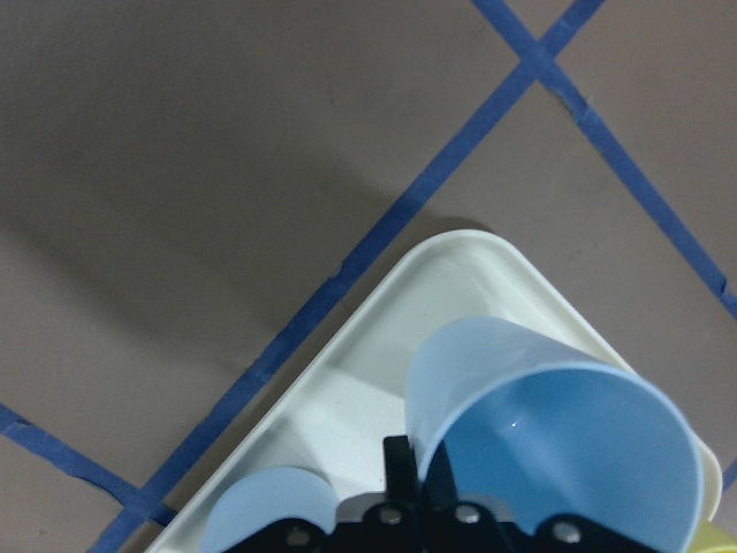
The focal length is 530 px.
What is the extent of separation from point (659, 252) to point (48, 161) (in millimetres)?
257

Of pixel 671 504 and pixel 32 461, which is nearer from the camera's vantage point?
pixel 671 504

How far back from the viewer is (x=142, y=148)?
190 mm

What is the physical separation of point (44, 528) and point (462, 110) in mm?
234

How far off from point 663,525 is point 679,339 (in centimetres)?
13.6

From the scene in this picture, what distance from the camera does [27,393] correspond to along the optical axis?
0.649ft

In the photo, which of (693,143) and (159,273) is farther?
(693,143)

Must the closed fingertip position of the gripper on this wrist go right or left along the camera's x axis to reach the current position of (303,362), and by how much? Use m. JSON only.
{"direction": "left", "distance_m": 0.041}

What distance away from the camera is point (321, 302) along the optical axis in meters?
0.22

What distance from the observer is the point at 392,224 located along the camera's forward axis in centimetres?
21.7

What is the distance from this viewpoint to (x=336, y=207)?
0.691 ft

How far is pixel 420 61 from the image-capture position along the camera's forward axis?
0.21 m

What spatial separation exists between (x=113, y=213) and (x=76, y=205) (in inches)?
0.48

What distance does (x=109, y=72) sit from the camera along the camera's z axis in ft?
0.60

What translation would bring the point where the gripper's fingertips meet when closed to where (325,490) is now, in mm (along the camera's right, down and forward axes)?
(-31, 27, 54)

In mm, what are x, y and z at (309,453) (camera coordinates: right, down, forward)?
(-26, 74, 226)

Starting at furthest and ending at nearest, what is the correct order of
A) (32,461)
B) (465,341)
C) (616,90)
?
(616,90)
(32,461)
(465,341)

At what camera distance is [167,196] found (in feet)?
0.64

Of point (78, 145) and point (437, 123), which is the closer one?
point (78, 145)

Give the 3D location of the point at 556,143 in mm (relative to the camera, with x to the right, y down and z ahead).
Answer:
(79, -58, 227)

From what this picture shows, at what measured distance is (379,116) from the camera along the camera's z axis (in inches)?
8.17

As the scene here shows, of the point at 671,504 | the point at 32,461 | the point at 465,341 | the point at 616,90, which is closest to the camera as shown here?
the point at 671,504

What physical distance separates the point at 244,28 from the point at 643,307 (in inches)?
8.36

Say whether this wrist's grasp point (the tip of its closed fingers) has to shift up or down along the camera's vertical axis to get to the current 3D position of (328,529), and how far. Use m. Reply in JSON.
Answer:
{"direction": "down", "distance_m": 0.022}

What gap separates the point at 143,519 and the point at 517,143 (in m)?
0.22

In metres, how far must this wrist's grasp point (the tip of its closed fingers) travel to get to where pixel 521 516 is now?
0.05

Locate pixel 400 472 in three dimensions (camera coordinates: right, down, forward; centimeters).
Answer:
(0.7, 4.9, 13.5)
